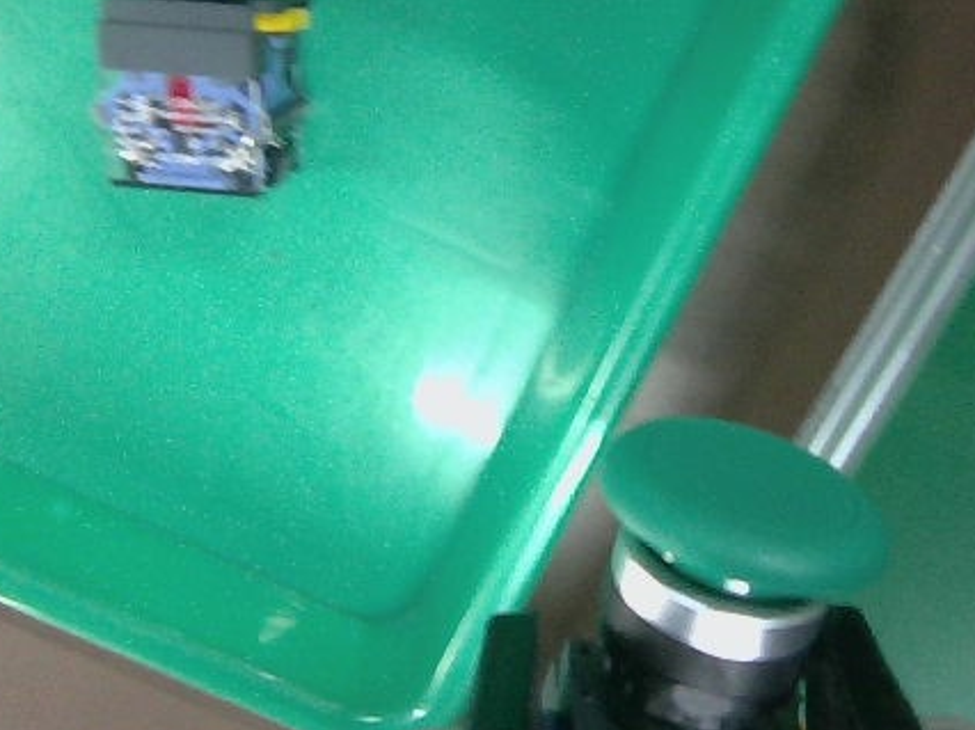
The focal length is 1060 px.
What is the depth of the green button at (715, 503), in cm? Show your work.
Physical size ≈ 3.8 cm
Edges: (599, 468), (884, 554)
Apparent size = √((884 − 599)² + (554 − 468)²) = 298 px
Distance from the camera = focal length × physical size ÷ apparent size = 1060 × 3.8 ÷ 298 = 13.5 cm
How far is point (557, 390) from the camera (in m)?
0.26
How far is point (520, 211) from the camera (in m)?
0.25
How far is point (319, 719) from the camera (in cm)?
26.5
